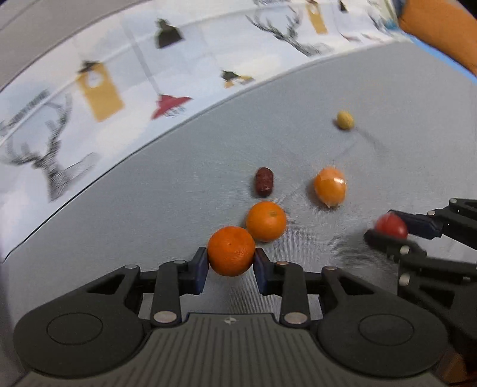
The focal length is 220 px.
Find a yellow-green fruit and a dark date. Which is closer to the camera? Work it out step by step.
Yellow-green fruit: at (345, 121), depth ≈ 26.6 cm
Dark date: at (264, 176), depth ≈ 22.5 cm
Compare the depths: 22.5 < 26.6
Closer: dark date
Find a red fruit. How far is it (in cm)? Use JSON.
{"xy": [390, 223], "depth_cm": 14.4}
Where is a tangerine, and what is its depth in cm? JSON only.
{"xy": [330, 183], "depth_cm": 19.8}
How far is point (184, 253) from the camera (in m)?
0.206
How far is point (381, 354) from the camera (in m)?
0.036
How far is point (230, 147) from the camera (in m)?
0.277
